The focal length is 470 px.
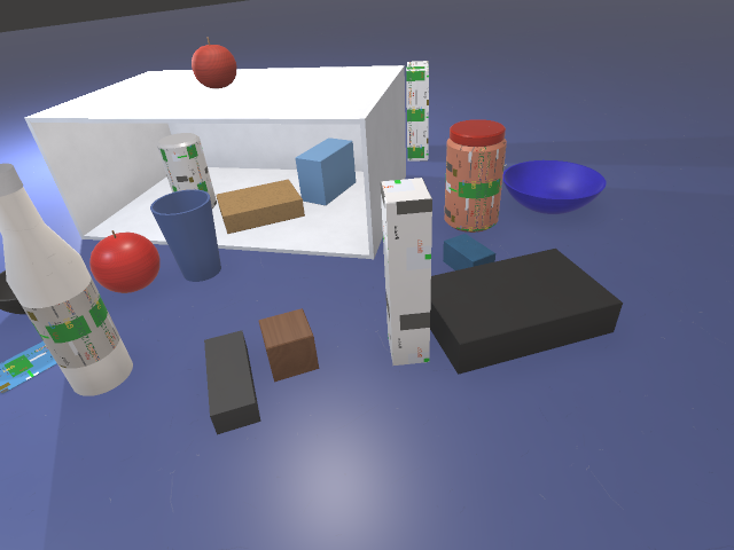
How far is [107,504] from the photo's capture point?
37.9 cm

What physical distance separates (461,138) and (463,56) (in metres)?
1.361

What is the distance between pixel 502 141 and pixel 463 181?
0.074 meters

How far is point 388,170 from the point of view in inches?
27.89

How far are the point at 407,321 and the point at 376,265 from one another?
201 mm

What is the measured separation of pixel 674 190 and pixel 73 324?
86.7cm

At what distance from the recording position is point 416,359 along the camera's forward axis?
18.96 inches

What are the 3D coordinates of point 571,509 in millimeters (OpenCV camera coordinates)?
(154, 177, 352)

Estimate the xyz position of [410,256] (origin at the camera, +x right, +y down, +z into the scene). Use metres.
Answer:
(0.038, -0.017, 0.409)

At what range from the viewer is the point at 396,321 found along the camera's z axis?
451 mm

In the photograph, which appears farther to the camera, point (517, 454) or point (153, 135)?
point (153, 135)

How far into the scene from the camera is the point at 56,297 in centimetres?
41.2

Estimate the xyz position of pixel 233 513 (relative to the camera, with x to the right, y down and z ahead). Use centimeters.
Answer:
(-10.5, 18.7, 36.6)

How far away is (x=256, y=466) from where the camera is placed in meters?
0.399

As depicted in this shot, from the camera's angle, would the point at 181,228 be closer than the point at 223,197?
Yes

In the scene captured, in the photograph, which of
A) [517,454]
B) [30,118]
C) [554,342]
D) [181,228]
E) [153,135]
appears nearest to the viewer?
[517,454]

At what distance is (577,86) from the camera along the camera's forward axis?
1337 mm

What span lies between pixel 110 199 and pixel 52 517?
572 mm

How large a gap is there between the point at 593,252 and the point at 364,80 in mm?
415

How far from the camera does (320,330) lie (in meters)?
0.538

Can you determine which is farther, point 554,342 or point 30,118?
point 30,118

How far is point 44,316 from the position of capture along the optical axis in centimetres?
41.7

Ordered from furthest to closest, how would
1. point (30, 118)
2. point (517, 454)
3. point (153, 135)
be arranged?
point (153, 135), point (30, 118), point (517, 454)
